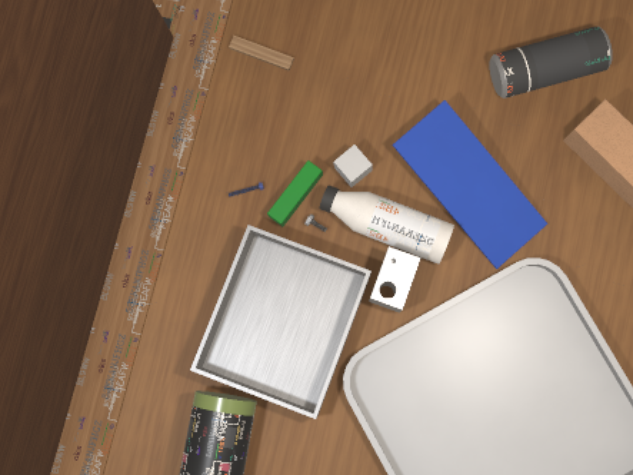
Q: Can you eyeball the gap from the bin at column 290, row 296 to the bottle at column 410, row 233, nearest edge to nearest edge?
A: around 0.038 m
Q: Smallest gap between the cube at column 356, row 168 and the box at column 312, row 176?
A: around 0.016 m
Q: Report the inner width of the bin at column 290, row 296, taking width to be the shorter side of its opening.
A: around 0.139 m
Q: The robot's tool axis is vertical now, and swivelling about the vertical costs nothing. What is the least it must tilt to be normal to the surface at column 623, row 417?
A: around 0°
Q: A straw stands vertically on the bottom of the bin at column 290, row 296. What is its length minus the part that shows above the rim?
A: around 0.042 m
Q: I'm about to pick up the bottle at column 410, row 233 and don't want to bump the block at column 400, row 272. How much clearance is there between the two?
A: around 0.006 m
